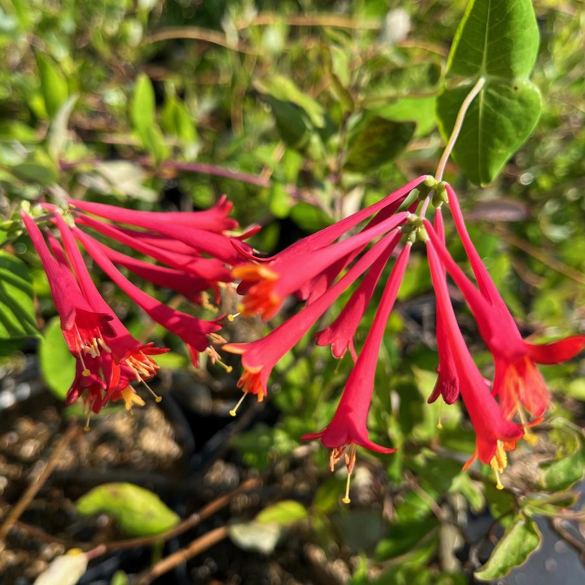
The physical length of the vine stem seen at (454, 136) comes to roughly 2.8 cm.
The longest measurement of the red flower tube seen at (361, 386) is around 4.9 cm.
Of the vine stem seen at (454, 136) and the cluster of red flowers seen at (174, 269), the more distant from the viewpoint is the cluster of red flowers.
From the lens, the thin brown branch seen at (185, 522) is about 23.0 cm away.
